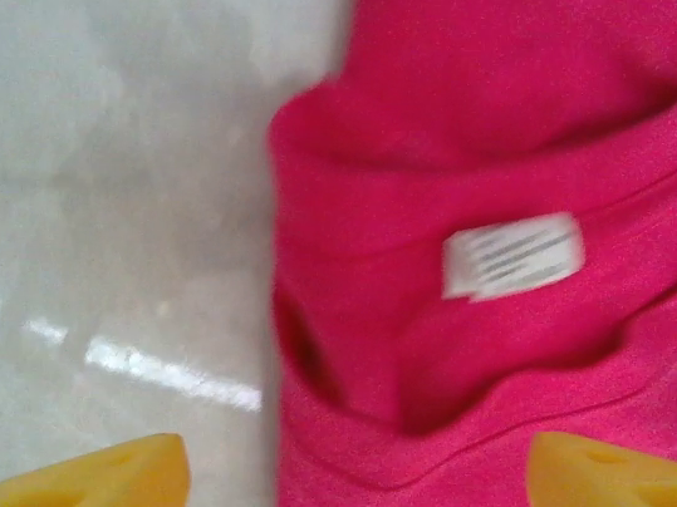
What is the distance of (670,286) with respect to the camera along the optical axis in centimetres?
15.0

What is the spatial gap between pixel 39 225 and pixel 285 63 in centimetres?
6.6

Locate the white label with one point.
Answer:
[511, 254]

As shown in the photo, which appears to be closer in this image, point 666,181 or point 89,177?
point 89,177

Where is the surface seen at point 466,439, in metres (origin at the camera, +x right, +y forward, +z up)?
(0.039, 0.147, -0.057)

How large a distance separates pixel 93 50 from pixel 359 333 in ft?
0.280

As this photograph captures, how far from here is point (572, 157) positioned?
121 mm

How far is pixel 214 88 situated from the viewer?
111 millimetres

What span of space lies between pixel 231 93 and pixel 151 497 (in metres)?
0.083

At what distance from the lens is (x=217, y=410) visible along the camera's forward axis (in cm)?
14.0

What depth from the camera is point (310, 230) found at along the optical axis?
4.52 inches

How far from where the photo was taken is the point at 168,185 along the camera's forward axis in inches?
4.54

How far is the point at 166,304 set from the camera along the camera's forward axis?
4.93 inches

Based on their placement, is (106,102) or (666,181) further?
(666,181)

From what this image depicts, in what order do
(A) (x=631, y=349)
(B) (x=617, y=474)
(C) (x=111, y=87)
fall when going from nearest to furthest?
(B) (x=617, y=474) < (C) (x=111, y=87) < (A) (x=631, y=349)

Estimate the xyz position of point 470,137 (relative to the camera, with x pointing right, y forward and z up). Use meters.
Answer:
(0.031, 0.117, 0.027)

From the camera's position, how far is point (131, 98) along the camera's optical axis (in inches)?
4.21

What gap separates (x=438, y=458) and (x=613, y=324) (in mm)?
68
